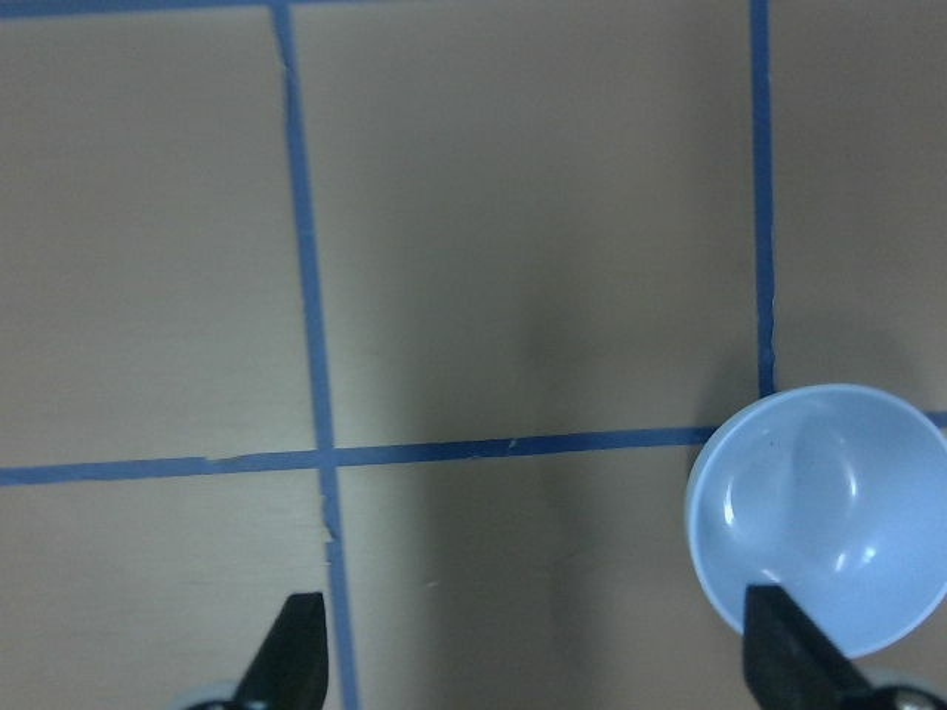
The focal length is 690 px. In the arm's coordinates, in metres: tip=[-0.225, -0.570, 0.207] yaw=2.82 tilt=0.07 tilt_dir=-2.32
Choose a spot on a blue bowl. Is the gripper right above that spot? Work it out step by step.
Blue bowl: pixel (823, 516)
Where the gripper would land: (491, 446)
Gap right in the image ≈ 0.181 m
Gap up in the image ≈ -0.042 m
Image right, in the arm's axes = (cos(yaw), sin(yaw)) = (cos(2.82), sin(2.82)) = (-0.949, 0.316)
Image up, in the arm's axes = (-sin(yaw), cos(yaw)) = (-0.316, -0.949)
Move = gap right × image right + gap up × image up = 0.181 × (-0.949, 0.316) + (-0.042) × (-0.316, -0.949) = (-0.158, 0.097) m
Target = tip + move = (-0.225, -0.570) + (-0.158, 0.097) = (-0.383, -0.473) m
Length of the move = √((-0.158)² + 0.097²) = 0.185 m
Lined up (within 0.02 m)? 0.185 ≥ 0.02, so no
